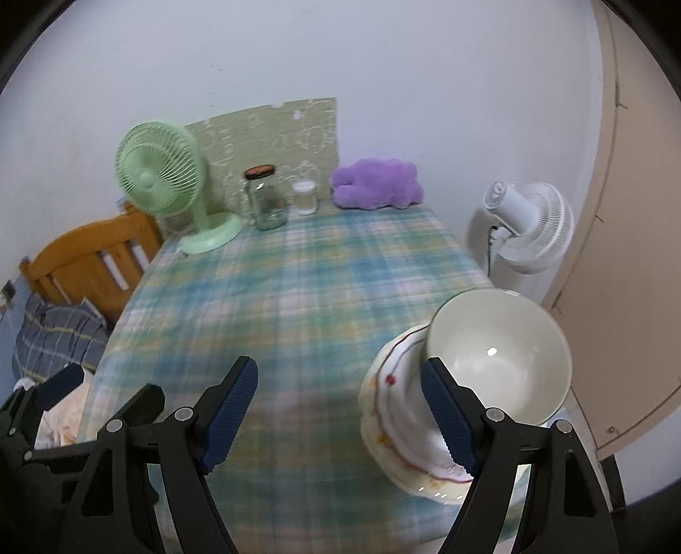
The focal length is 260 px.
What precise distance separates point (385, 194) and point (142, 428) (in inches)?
24.55

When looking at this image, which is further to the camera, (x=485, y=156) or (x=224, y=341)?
(x=485, y=156)

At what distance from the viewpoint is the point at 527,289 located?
3.514 feet

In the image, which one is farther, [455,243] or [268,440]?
[455,243]

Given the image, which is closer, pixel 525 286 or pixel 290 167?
pixel 290 167

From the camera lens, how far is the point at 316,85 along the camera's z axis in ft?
1.56

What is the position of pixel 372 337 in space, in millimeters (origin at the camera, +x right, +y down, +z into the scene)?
(44, 61, 342)

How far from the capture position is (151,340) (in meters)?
0.35

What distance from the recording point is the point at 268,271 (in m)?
0.46

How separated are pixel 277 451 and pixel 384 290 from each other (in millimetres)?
279

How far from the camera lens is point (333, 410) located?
0.888ft

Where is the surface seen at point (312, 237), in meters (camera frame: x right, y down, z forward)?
(-0.054, -0.114, 0.538)

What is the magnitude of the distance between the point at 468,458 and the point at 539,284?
139.6 cm

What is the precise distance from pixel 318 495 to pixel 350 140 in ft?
2.28

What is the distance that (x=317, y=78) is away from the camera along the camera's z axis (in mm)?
464

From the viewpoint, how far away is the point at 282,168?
610mm

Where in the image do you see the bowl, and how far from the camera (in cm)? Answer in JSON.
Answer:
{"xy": [502, 358], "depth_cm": 19.9}

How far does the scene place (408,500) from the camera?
0.19 metres
